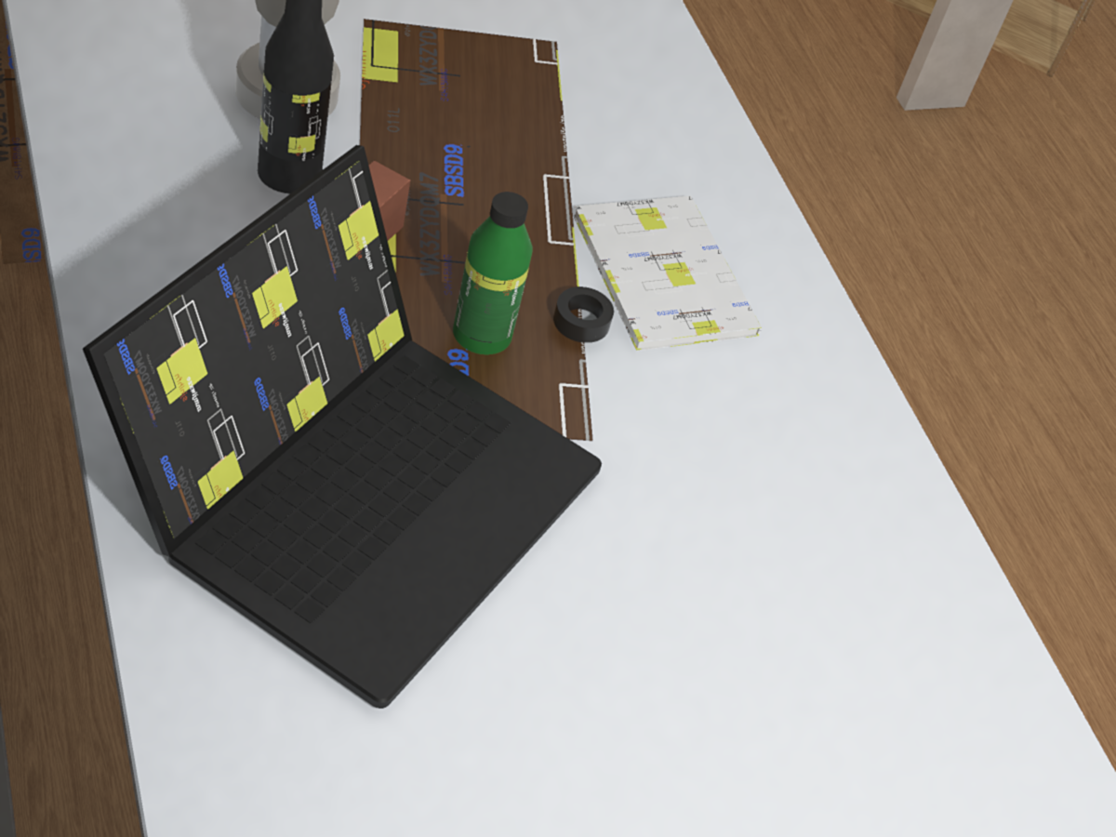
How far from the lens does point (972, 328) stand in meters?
2.622

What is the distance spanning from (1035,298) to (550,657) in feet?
5.465

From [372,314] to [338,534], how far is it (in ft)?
0.658

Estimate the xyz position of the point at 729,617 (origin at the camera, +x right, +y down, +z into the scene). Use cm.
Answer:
(13.6, 15.7, 132.8)

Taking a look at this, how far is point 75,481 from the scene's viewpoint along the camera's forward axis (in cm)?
211.9

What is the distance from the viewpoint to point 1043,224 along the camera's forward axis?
282.9 cm

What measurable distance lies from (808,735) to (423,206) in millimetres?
620

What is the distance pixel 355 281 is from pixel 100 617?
2.678 ft

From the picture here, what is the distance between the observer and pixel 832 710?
1287mm

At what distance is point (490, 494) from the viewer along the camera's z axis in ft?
4.419

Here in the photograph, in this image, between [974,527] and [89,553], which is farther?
[89,553]

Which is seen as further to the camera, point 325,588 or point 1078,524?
point 1078,524

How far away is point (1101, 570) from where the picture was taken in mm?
2339

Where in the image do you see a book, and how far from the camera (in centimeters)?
(665, 272), 156.1 centimeters

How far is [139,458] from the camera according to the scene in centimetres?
120.5

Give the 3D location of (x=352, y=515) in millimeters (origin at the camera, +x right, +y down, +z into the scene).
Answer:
(-160, 76, 1307)

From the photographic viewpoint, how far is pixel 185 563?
1.251m

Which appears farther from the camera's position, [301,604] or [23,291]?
[23,291]
